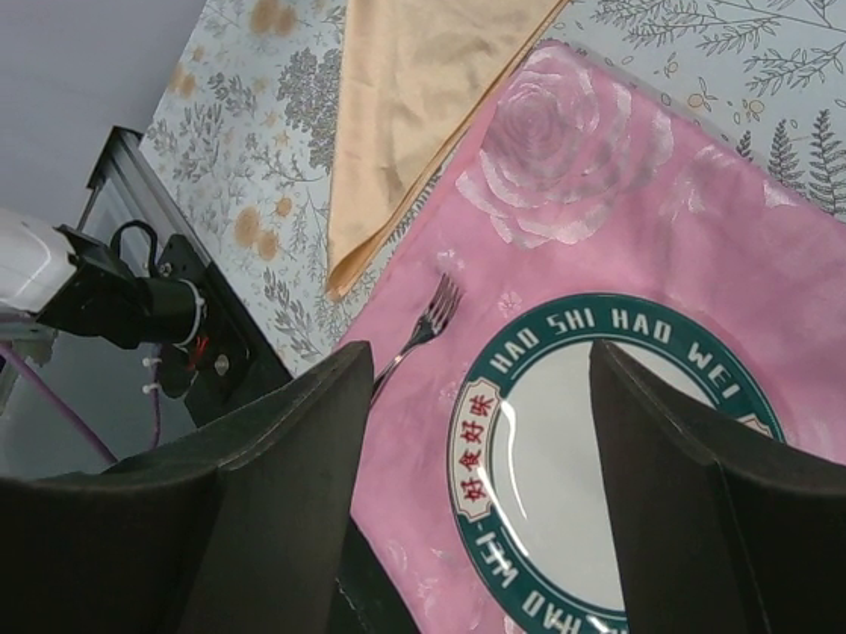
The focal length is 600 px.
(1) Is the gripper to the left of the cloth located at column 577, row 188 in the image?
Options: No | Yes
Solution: Yes
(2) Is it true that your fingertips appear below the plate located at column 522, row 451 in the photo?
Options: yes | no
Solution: no
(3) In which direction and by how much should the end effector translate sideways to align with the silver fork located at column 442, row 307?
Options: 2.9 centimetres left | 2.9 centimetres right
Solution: 2.9 centimetres left
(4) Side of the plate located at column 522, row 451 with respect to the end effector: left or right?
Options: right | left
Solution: right
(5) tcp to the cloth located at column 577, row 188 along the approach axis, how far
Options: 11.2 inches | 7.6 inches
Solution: 7.6 inches
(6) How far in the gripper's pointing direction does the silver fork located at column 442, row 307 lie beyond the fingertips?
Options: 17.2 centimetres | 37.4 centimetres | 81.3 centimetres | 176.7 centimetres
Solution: 17.2 centimetres
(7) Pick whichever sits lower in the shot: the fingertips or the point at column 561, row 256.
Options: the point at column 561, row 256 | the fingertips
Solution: the fingertips
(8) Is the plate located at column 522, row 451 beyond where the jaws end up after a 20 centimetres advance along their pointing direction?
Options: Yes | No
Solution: No
